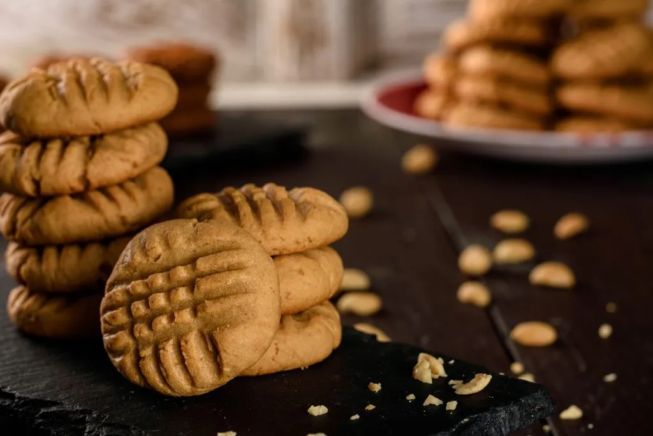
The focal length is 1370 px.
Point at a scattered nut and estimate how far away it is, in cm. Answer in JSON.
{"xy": [552, 275], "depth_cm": 52.3}
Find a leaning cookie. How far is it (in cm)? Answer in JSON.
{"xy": [301, 341], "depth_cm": 40.0}
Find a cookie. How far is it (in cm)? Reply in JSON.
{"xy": [190, 306], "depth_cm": 38.1}
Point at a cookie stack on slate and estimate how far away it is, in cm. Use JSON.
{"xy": [293, 262], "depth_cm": 40.3}
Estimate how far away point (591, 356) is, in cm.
46.1
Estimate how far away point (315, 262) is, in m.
0.407
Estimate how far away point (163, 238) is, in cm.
38.9
